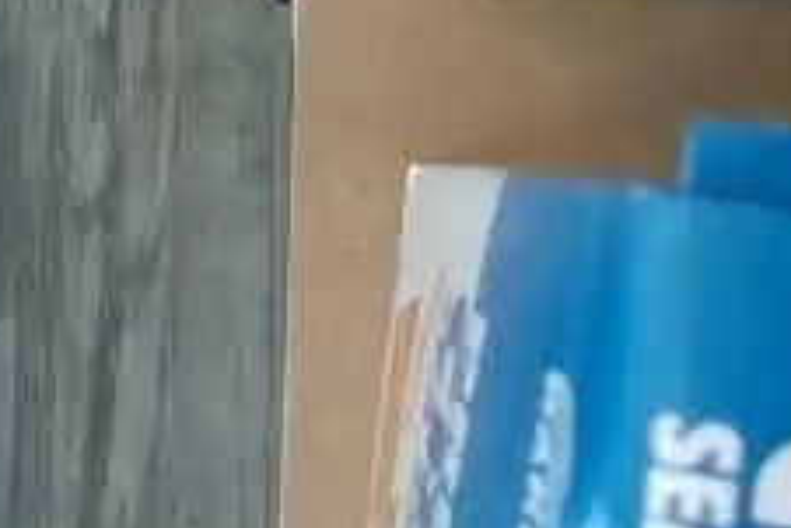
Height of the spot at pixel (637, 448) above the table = 21 centimetres
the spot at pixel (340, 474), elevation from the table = 0 centimetres
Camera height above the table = 32 centimetres
